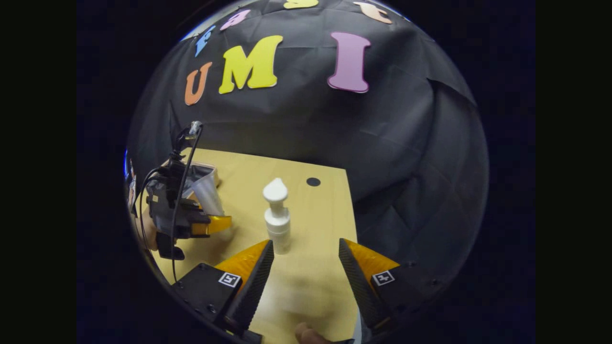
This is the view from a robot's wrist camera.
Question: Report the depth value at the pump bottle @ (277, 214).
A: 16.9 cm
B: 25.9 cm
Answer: B

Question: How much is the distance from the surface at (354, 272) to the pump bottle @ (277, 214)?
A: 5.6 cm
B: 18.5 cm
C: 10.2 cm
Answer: B

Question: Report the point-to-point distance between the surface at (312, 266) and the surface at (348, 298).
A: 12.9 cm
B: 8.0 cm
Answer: A

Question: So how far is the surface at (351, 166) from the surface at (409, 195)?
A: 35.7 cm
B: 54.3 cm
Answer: A

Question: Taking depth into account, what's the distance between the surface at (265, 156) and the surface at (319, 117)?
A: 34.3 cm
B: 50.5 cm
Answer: A

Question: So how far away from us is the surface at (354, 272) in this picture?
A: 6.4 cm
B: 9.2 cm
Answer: B

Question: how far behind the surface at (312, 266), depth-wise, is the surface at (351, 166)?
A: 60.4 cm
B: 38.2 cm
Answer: B

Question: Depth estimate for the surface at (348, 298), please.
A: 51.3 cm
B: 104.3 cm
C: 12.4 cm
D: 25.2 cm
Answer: D

